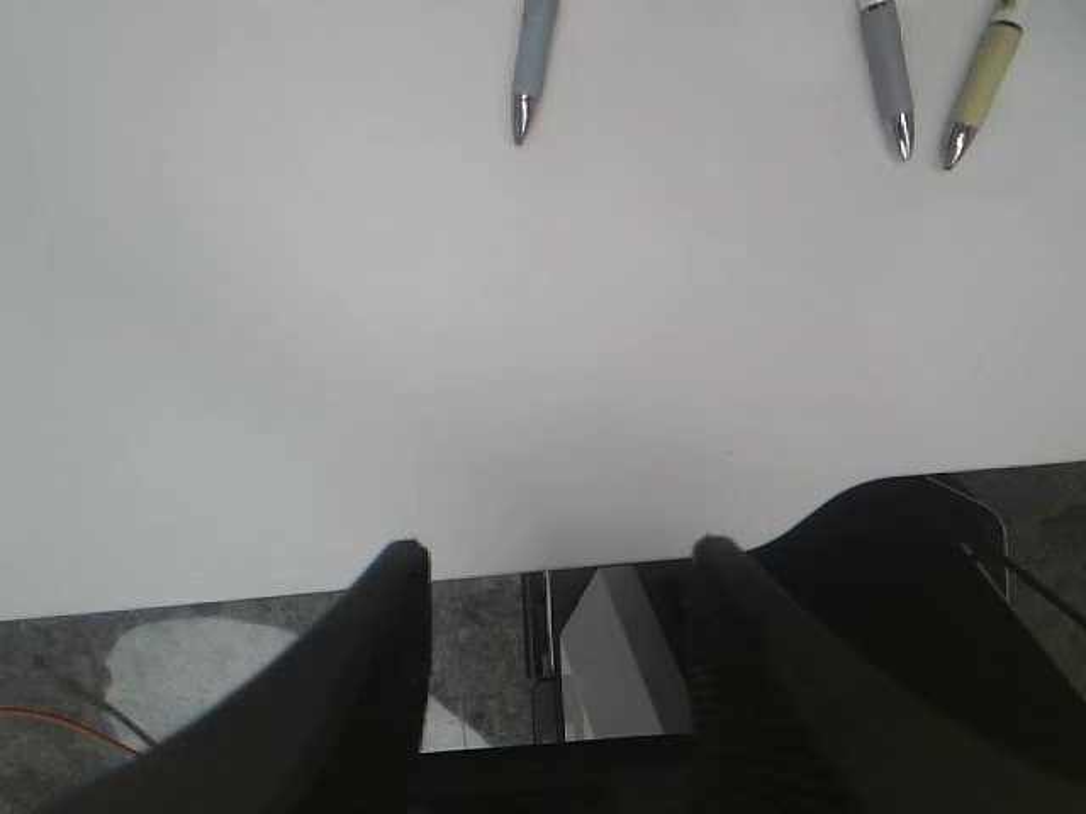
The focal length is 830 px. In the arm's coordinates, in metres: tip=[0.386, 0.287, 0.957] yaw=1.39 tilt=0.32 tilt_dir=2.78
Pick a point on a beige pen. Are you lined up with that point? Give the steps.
Beige pen: pixel (1002, 41)
Going straight down, the gripper lands at: (522, 434)
Offset right in the image: about 0.173 m
Offset up in the image: about 0.144 m
Image right, in the arm's axes = (cos(yaw), sin(yaw)) = (cos(1.39), sin(1.39)) = (0.180, 0.984)
Image up, in the arm's axes = (-sin(yaw), cos(yaw)) = (-0.984, 0.180)
Move = offset right * image right + offset up * image up = 0.173 * (0.180, 0.984) + 0.144 * (-0.984, 0.180) = (-0.111, 0.196) m
New position = tip + move = (0.386, 0.287) + (-0.111, 0.196) = (0.275, 0.483) m
Distance to move = sqrt((-0.111)^2 + 0.196^2) = 0.225 m
Lined up (within 0.02 m)? 0.225 >= 0.02, so no
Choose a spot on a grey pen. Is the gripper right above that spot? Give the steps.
Grey pen: pixel (533, 58)
Going straight down, the gripper lands at: (522, 434)
Offset right in the image: about 0.003 m
Offset up in the image: about 0.136 m
Image right, in the arm's axes = (cos(yaw), sin(yaw)) = (cos(1.39), sin(1.39)) = (0.180, 0.984)
Image up, in the arm's axes = (-sin(yaw), cos(yaw)) = (-0.984, 0.180)
Move = offset right * image right + offset up * image up = 0.003 * (0.180, 0.984) + 0.136 * (-0.984, 0.180) = (-0.133, 0.027) m
New position = tip + move = (0.386, 0.287) + (-0.133, 0.027) = (0.253, 0.314) m
Distance to move = sqrt((-0.133)^2 + 0.027^2) = 0.136 m
Lined up (within 0.02 m)? 0.136 >= 0.02, so no
